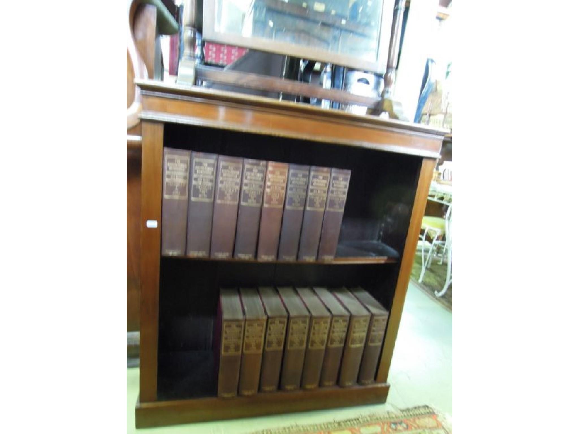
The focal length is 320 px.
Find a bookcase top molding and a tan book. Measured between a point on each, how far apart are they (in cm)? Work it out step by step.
Bookcase top molding: pixel (285, 119), depth ~ 76.8 cm
Tan book: pixel (229, 342), depth ~ 85.4 cm
Difference in the image plane ~ 58.2 cm
Depth difference = 85.4 - 76.8 = 8.6 cm
Distance = sqrt(difference in the image plane**2 + depth difference**2) = sqrt(58.2**2 + 8.6**2) = 58.8 cm
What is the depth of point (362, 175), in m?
1.081
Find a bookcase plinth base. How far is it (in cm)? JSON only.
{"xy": [255, 404], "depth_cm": 92.6}
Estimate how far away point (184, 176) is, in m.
0.763
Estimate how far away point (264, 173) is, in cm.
80.7
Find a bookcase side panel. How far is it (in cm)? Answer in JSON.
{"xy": [150, 254], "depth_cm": 78.2}
